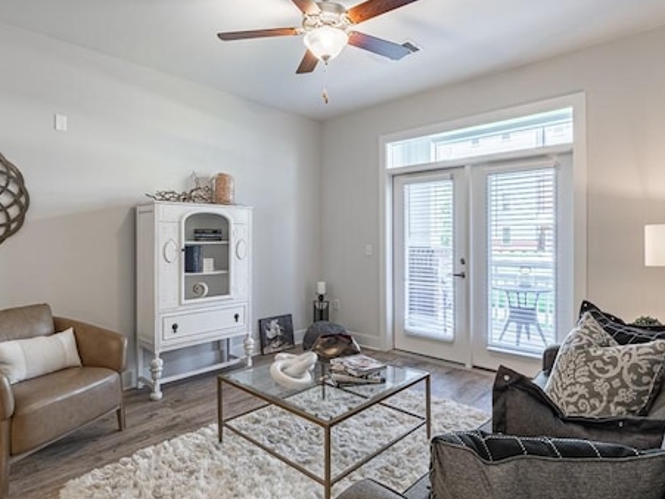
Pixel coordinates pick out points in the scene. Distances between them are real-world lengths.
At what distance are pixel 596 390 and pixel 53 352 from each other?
2898mm

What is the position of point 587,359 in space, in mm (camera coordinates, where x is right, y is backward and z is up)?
(1029, -1675, -443)

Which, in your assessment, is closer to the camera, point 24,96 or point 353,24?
point 353,24

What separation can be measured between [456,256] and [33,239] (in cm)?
353

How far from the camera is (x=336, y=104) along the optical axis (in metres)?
4.46

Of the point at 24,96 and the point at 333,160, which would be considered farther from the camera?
the point at 333,160

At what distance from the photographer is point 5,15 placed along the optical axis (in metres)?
2.71

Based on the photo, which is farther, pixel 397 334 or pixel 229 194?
pixel 397 334

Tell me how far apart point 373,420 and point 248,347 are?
5.16 ft

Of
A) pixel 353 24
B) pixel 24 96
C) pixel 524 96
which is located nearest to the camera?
pixel 353 24

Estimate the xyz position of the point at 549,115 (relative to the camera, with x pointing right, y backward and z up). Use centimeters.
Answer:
(182, -346, 112)

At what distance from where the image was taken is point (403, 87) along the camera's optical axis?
4003 millimetres

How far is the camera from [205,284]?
12.2 ft

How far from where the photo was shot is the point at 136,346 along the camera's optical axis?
3.48 meters

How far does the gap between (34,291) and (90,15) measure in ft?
6.45

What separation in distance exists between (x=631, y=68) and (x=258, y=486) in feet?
12.1

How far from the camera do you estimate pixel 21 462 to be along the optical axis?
2290 millimetres

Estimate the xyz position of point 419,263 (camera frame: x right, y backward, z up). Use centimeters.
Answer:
(91, -431, -15)

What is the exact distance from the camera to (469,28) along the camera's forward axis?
2887 mm

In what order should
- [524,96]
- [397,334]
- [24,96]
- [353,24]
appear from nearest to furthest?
[353,24] < [24,96] < [524,96] < [397,334]

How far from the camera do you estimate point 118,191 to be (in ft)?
11.2

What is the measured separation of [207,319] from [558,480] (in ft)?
10.3

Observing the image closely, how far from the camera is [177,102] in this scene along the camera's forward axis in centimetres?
372
